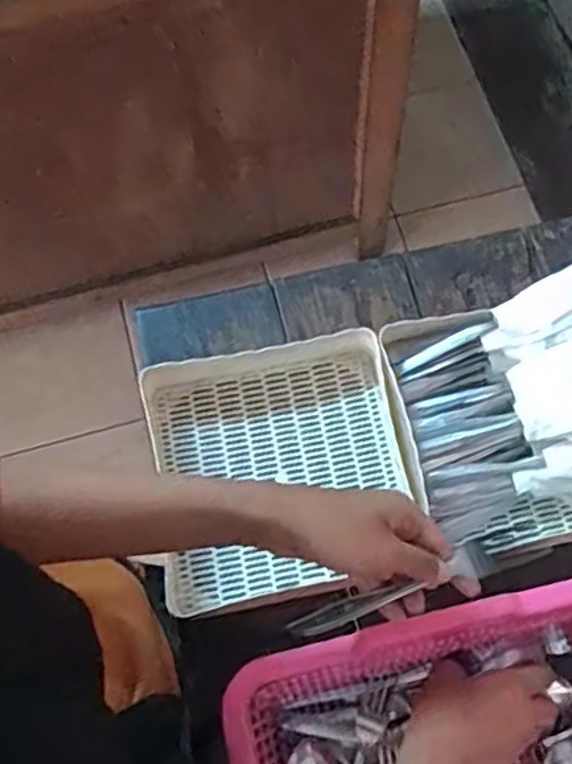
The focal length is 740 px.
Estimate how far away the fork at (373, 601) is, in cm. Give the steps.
Endpoints: (285, 627), (489, 554)
Physical size ≈ 13.6 cm
Apparent size = √((489 - 285)² + (627 - 554)²) = 217 px
Distance = focal length · physical size / apparent size = 740 · 13.6 / 217 = 46.4 cm
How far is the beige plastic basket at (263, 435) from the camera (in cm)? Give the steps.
Endpoints: (155, 468), (408, 422)
Physical size ≈ 22.5 cm
Apparent size = √((408 - 155)² + (468 - 422)²) = 257 px
Distance = focal length · physical size / apparent size = 740 · 22.5 / 257 = 64.8 cm
